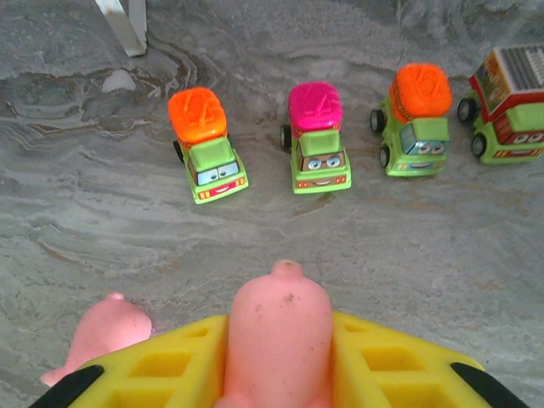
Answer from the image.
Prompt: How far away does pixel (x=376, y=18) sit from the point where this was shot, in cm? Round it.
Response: 22 centimeters

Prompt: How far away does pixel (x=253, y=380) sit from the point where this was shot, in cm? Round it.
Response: 7 centimeters

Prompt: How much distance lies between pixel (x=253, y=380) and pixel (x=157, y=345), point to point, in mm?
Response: 22 millimeters

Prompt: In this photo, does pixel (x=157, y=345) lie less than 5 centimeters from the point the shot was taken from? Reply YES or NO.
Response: NO

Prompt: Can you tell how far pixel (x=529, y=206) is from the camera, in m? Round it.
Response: 0.17 meters

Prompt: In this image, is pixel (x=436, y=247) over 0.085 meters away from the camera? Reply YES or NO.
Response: YES

